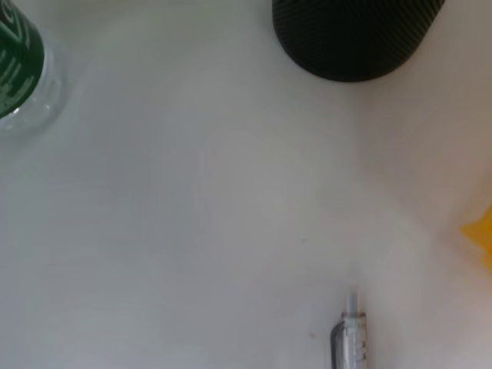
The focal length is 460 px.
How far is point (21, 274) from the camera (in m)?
0.221
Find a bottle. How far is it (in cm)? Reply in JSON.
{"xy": [24, 69], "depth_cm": 19.7}
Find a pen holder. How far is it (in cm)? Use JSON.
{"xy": [354, 38], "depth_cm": 19.6}
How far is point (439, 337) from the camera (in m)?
0.205
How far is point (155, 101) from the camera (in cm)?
23.5
